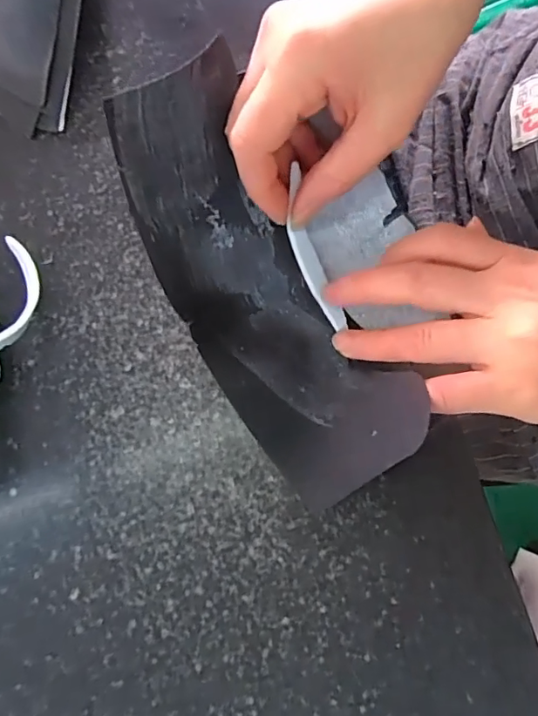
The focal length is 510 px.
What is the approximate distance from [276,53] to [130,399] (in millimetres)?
166

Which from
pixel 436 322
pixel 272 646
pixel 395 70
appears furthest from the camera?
pixel 272 646

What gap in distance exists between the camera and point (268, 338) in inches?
9.78

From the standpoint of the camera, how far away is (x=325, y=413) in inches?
9.51

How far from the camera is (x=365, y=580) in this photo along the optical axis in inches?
9.20

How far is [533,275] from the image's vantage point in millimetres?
194

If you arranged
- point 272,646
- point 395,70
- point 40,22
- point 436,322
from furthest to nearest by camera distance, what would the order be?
1. point 40,22
2. point 272,646
3. point 436,322
4. point 395,70

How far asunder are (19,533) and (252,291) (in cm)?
15.3

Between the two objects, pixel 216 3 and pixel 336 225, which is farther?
pixel 216 3

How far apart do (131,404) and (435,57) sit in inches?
7.96

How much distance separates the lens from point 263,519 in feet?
0.794

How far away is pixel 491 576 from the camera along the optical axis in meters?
0.228

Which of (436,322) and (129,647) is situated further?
(129,647)

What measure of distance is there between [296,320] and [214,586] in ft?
0.410

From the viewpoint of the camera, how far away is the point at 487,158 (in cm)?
32.4

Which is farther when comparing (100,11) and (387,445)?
(100,11)

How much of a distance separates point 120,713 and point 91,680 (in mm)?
18

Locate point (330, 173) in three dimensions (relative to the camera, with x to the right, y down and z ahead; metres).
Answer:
(0.027, -0.079, 0.211)

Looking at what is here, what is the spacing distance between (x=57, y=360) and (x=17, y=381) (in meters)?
0.021

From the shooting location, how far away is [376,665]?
0.229 meters

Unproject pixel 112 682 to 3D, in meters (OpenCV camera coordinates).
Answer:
(-0.065, 0.137, 0.240)

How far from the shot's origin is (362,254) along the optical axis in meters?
0.251

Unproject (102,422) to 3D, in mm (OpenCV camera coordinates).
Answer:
(-77, 29, 256)
